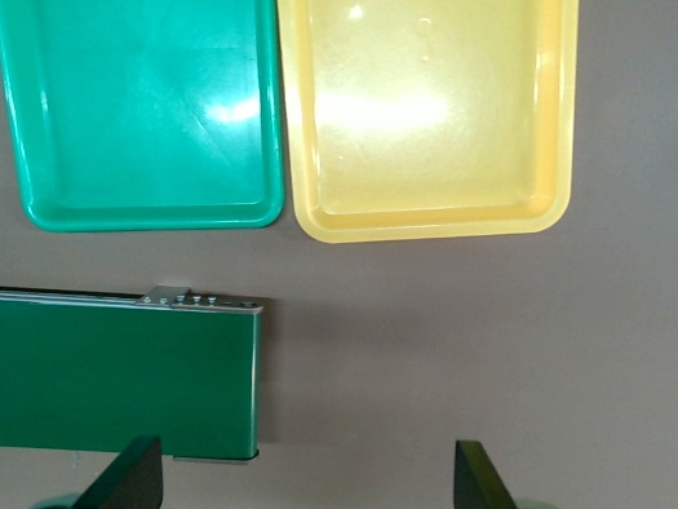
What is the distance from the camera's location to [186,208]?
503 millimetres

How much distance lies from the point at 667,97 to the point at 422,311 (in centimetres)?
32.0

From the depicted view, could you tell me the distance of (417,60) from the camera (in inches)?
18.92

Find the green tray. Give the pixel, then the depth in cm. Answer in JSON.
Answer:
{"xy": [142, 87], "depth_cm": 48.7}

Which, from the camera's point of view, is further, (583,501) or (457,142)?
(583,501)

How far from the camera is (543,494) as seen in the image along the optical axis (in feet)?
1.868

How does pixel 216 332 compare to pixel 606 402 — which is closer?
pixel 216 332

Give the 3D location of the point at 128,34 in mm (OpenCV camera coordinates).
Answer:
(-199, -208, 478)

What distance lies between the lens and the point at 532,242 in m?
0.514

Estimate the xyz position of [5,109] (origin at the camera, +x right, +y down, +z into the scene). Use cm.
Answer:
(-32.5, -14.1, 49.1)

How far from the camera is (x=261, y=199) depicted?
0.504m

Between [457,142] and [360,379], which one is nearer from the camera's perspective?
[457,142]

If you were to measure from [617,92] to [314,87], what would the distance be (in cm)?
29.6

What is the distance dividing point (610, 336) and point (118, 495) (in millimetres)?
541

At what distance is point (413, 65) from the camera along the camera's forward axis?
0.481 m

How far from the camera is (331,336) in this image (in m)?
0.533

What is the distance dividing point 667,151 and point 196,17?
18.81 inches

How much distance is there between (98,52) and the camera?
0.481 m
